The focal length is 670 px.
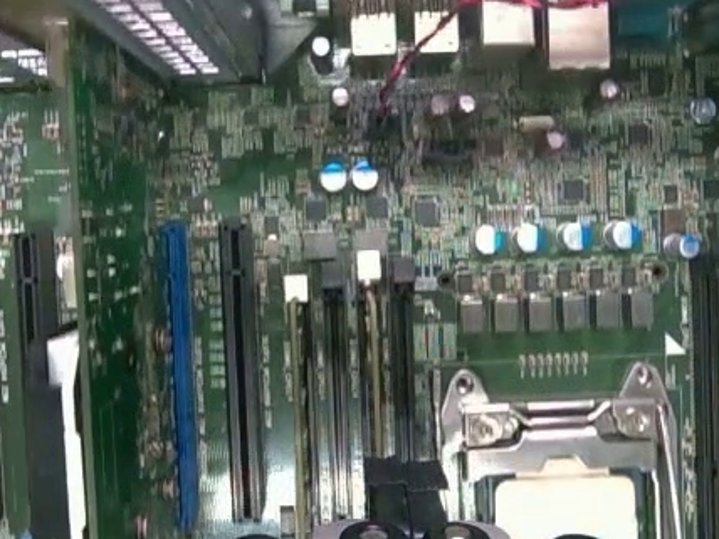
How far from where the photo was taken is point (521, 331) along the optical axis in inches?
8.15

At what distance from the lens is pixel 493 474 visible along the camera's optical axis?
207 mm

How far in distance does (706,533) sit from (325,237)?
0.494 ft

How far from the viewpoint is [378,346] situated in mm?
205

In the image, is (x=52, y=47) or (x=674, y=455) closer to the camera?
(x=52, y=47)

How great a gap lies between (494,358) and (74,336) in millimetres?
122

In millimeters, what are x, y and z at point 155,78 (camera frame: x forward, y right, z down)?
(182, -57, -53)

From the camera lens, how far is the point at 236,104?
7.92 inches

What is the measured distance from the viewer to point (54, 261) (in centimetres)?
20.2

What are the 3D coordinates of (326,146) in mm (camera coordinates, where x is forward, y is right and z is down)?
(202, -10, -38)

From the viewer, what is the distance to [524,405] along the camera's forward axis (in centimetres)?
20.4

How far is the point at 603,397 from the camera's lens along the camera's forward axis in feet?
0.684

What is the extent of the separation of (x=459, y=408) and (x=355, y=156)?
0.274 feet

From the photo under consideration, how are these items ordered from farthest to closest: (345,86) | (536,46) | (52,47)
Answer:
(345,86) > (536,46) > (52,47)

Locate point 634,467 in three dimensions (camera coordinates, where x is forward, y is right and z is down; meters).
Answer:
(0.207, 0.084, 0.061)

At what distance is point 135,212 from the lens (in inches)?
6.46

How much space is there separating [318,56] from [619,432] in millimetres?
146

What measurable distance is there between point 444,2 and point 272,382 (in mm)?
123

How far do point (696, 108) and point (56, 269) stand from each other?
203 millimetres

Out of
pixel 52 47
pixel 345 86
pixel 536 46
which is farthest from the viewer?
pixel 345 86

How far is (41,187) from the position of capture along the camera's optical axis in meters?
0.202

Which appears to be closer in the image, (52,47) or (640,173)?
(52,47)

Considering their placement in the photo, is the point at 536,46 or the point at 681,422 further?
the point at 681,422
